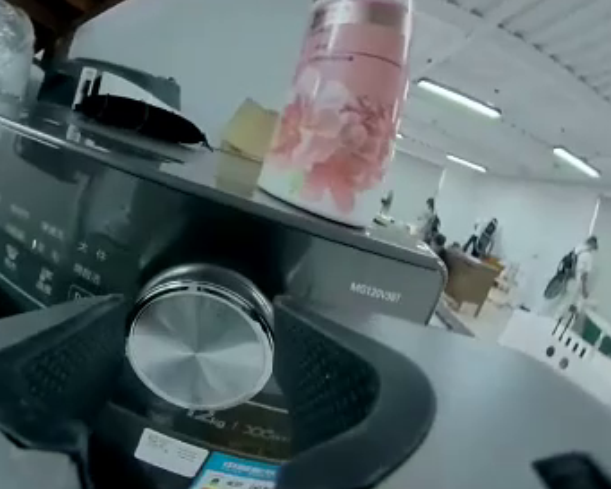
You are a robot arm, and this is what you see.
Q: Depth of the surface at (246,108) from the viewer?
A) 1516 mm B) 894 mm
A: B) 894 mm
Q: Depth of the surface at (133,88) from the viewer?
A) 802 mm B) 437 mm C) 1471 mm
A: A) 802 mm
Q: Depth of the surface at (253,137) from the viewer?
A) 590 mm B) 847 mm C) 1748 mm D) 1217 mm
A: B) 847 mm
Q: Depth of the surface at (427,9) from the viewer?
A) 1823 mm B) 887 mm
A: A) 1823 mm
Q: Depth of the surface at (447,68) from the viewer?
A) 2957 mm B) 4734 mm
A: A) 2957 mm
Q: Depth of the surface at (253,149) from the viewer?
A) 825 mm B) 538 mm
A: A) 825 mm
